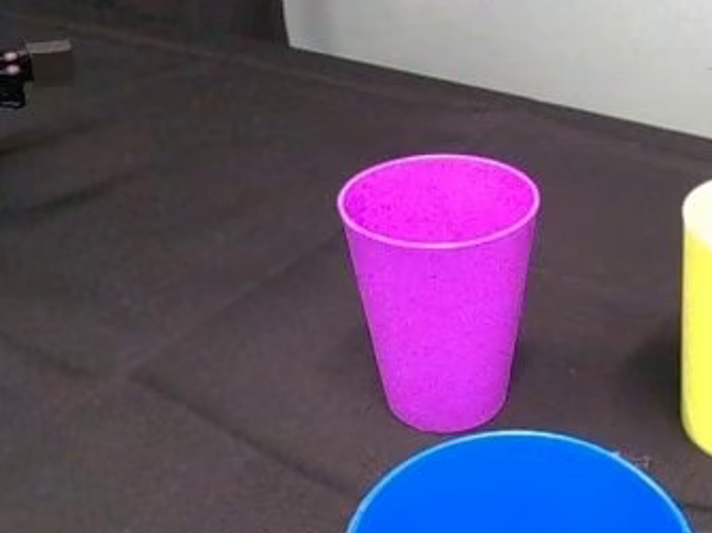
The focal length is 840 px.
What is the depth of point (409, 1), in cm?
90.8
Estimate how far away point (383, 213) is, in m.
0.291
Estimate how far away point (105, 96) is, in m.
0.581
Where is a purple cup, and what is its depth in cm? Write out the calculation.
Position in the image: (438, 226)
Endpoints: (438, 156), (438, 432)
Size in the image = 432 - 156 = 276 px
True size ~ 9.6 cm
Distance = focal length * true size / size in the image = 840 * 9.6 / 276 = 29.2 cm
